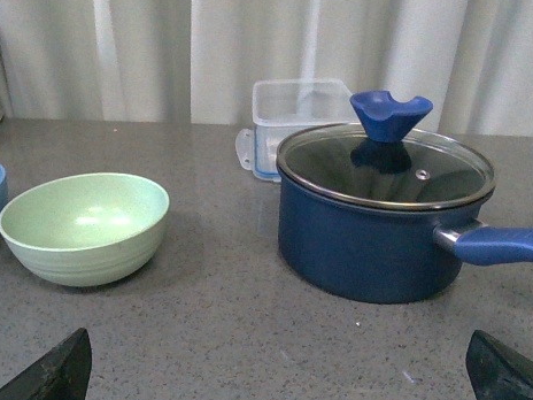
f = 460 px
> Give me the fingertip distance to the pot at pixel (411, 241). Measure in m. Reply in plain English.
0.243m, roughly.
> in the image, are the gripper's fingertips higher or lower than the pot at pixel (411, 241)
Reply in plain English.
The gripper's fingertips are lower in the image.
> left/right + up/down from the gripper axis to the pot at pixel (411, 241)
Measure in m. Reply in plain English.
The gripper should go 0.114m right and 0.089m down.
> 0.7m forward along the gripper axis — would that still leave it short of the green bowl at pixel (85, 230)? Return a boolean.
False
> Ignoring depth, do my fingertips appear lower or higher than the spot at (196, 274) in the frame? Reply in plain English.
In the frame, the fingertips appear lower than the spot at (196, 274).
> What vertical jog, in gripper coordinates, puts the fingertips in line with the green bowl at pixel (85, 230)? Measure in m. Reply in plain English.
It's 0.135m down in the gripper's frame.
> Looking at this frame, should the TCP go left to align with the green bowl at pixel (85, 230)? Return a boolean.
True
